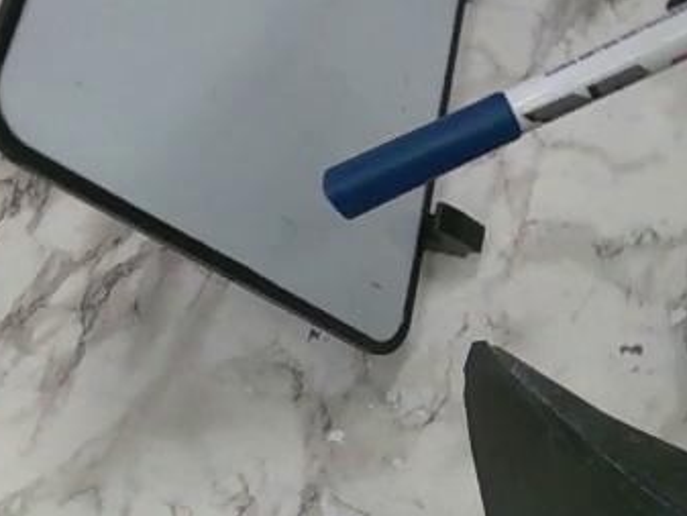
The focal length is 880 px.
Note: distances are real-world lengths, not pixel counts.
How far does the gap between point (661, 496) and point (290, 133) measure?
0.25 meters

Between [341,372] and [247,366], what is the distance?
1.65 inches

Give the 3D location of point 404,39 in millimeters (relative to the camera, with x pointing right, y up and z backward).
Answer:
(25, 95, -388)

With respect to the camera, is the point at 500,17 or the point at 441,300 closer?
the point at 441,300

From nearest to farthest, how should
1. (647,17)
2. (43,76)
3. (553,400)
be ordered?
(553,400) < (43,76) < (647,17)

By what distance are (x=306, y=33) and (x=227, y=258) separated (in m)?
0.10

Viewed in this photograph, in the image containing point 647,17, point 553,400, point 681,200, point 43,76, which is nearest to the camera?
point 553,400

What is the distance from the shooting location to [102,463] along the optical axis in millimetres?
379

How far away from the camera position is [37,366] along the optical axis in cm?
39.7

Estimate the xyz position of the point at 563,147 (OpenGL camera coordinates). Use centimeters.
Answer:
(10.2, 5.2, -42.9)

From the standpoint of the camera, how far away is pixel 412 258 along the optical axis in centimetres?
38.3

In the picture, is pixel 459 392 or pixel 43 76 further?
pixel 459 392

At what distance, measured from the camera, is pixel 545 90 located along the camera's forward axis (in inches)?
7.12

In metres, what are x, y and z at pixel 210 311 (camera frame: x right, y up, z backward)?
(-0.062, -0.025, -0.404)

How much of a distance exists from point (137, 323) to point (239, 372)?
54mm

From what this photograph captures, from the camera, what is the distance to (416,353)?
0.39 metres

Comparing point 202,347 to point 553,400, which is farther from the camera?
point 202,347

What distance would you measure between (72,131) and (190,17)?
65 millimetres

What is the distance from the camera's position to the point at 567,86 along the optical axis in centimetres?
18.0

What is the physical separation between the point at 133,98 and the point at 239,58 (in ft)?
0.17

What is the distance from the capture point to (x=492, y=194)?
42.1cm

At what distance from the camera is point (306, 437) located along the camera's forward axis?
38.2cm

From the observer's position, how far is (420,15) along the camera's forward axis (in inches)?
15.74
